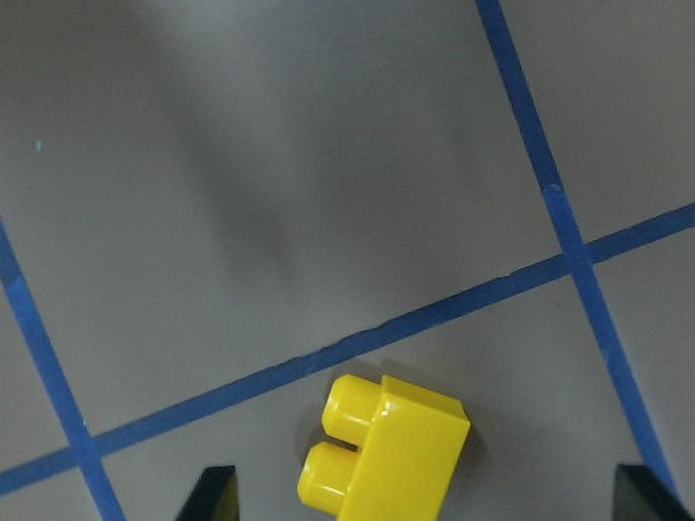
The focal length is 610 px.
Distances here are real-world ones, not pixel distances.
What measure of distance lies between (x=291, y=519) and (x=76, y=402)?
0.110m

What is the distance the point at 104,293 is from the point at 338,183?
11.5 cm

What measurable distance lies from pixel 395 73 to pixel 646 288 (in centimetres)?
14.7

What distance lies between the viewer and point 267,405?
279 mm

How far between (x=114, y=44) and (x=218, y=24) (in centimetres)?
4.6

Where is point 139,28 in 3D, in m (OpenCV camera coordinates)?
(-0.089, -0.100, 0.270)

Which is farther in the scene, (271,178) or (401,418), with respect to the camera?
(271,178)

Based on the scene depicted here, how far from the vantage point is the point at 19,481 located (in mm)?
286

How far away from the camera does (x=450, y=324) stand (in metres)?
0.273

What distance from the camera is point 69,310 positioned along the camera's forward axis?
280 mm

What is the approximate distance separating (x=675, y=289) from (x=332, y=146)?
16.6 centimetres

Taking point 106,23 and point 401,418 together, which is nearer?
point 401,418

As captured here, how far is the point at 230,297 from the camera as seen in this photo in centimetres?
27.7

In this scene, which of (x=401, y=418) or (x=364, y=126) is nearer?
(x=401, y=418)

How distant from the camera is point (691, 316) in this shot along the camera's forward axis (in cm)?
26.9

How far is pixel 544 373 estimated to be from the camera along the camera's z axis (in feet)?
0.896

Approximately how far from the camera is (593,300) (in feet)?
0.885

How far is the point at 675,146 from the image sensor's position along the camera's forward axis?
0.264 meters

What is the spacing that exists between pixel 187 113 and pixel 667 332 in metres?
0.234

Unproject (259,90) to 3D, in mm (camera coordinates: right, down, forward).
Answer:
(-38, -74, 270)

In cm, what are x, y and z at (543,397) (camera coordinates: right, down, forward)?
(8.8, 6.2, 27.4)
